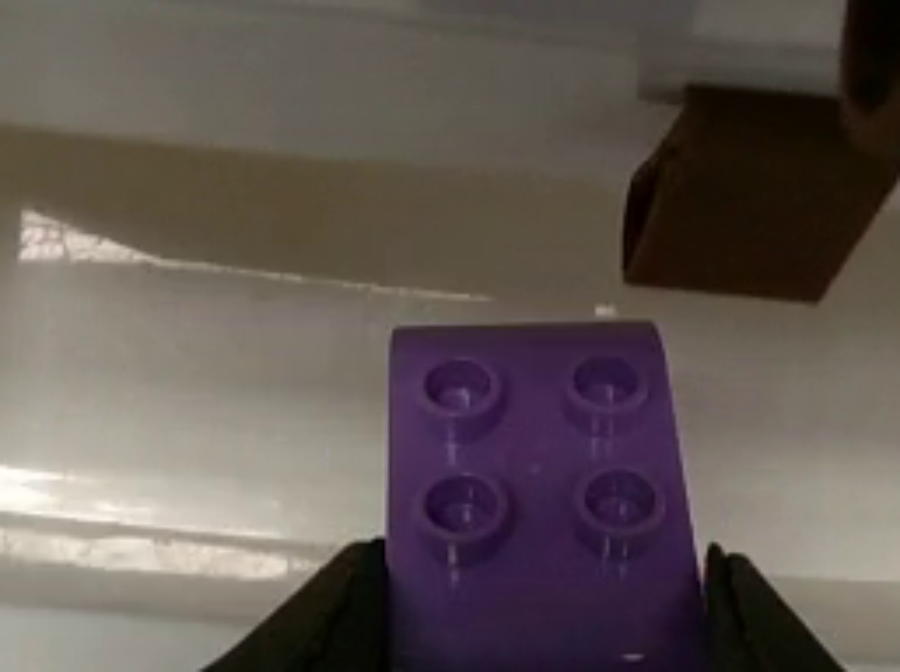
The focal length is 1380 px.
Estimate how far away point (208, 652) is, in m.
0.168
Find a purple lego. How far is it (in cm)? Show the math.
Position in the image: (534, 526)
Endpoints: (395, 577), (696, 568)
Span in the image = √((696 - 395)² + (577 - 568)²) = 301 px
True span ≈ 3.0 cm
Depth = focal length × true span / span in the image = 1380 × 3.0 / 301 = 13.8 cm
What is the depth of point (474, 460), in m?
0.143
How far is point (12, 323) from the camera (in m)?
0.234
